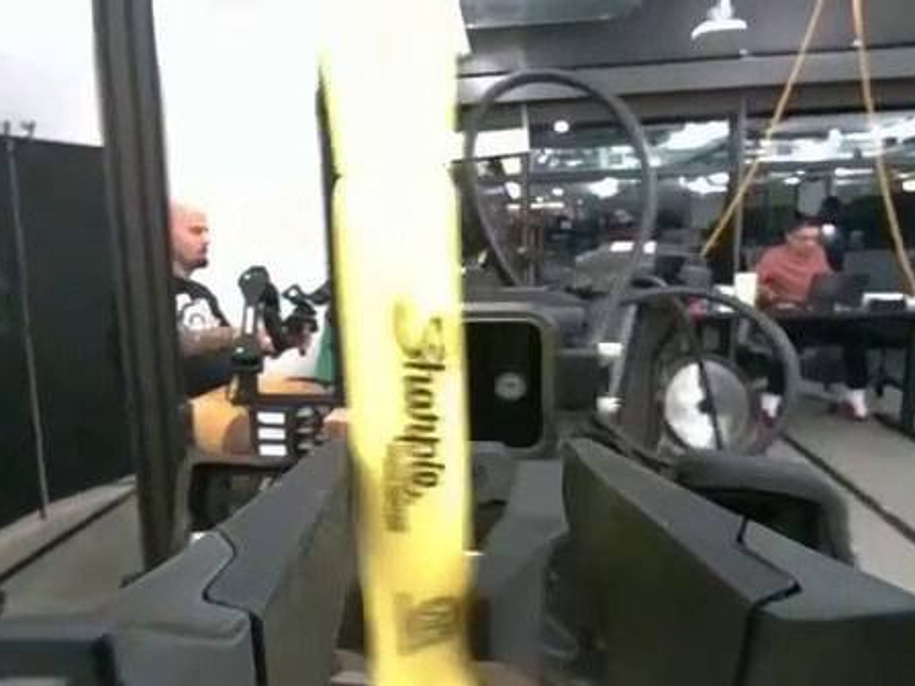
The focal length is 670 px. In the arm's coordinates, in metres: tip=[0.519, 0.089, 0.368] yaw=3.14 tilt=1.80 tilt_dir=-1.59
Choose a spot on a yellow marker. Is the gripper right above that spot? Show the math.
Yellow marker: pixel (387, 37)
Spot straight below the gripper: (478, 572)
Gap right in the image ≈ -0.010 m
Gap up in the image ≈ -0.016 m (as if seen from straight overhead; perspective puts the point's pixel above the landing spot)
Image right, in the arm's axes = (cos(yaw), sin(yaw)) = (cos(3.14), sin(3.14)) = (-1.000, 0.002)
Image up, in the arm's axes = (-sin(yaw), cos(yaw)) = (-0.002, -1.000)
Move = gap right × image right + gap up × image up = -0.010 × (-1.000, 0.002) + (-0.016) × (-0.002, -1.000) = (0.010, 0.016) m
Goal = tip + move = (0.519, 0.089) + (0.010, 0.016) = (0.529, 0.105) m
Length of the move = √(0.010² + 0.016²) = 0.019 m
Lined up (within 0.02 m)? 0.019 < 0.02, so yes
